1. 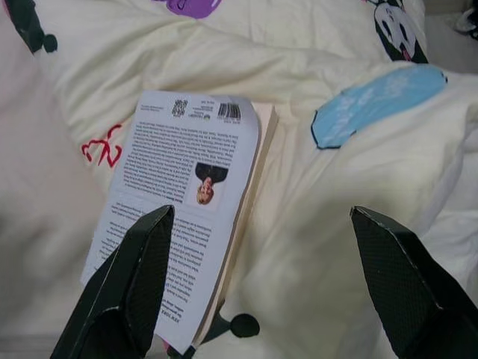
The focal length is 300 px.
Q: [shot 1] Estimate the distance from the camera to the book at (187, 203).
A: 9.1 in
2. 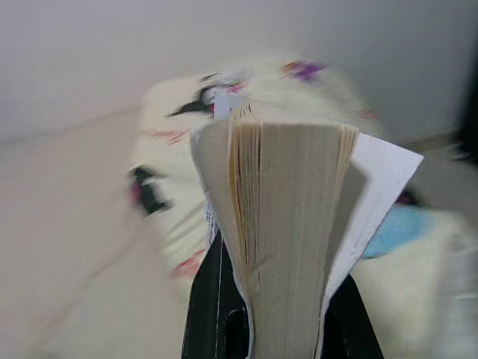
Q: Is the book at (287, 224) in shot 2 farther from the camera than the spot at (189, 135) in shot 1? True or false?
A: False
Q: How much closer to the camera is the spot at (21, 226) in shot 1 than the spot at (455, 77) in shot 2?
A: 24.8 in
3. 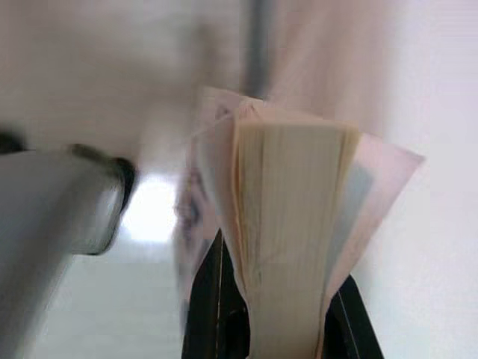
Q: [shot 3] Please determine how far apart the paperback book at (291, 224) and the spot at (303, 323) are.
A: 0.9 in
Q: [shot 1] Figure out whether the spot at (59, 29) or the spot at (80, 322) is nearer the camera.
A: The spot at (80, 322)
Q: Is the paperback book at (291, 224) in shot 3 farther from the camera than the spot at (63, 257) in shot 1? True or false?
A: False
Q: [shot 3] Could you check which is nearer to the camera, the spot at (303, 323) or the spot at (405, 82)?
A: The spot at (303, 323)
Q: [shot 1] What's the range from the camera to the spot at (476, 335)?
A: 2.4 in
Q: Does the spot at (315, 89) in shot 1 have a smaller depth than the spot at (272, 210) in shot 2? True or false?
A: False
